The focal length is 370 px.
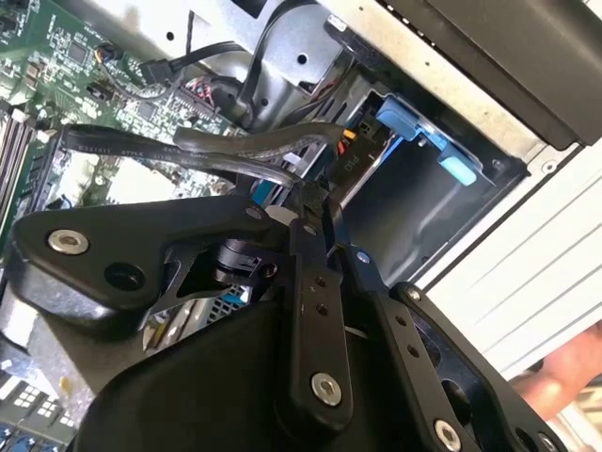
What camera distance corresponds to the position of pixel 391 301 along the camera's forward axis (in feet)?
0.32

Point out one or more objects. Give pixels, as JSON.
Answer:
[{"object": "wire", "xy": [217, 145]}]

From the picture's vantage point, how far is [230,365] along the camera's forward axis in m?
0.07

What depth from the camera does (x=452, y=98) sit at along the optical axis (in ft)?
0.42

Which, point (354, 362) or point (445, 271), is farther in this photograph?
point (445, 271)

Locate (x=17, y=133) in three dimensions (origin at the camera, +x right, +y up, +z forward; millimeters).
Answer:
(-217, 71, 283)

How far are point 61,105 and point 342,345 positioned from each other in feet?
1.01

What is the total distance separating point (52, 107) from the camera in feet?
0.94

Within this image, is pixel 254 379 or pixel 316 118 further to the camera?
pixel 316 118

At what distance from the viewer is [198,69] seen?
0.27 meters

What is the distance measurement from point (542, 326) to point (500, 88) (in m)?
0.35

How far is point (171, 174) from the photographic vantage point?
30.8 cm

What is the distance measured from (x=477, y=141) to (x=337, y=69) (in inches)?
3.27

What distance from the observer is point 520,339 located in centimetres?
39.8

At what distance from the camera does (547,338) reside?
1.297 feet

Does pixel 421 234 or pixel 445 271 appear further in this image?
pixel 421 234

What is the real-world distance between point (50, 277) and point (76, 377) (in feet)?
0.06

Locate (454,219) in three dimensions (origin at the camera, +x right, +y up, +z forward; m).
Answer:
(0.073, 0.003, 0.175)
